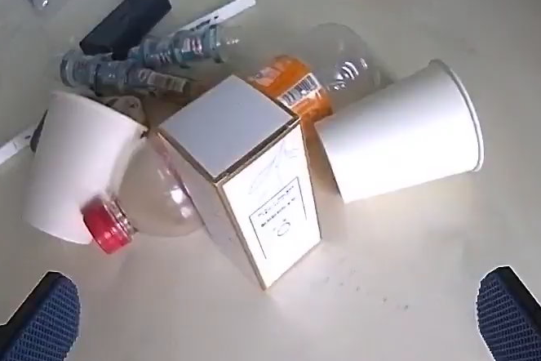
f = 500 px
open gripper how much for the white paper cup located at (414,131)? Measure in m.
roughly 0.059 m
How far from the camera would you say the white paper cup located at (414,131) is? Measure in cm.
roughly 26.9 cm
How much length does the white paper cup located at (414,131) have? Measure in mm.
roughly 86 mm
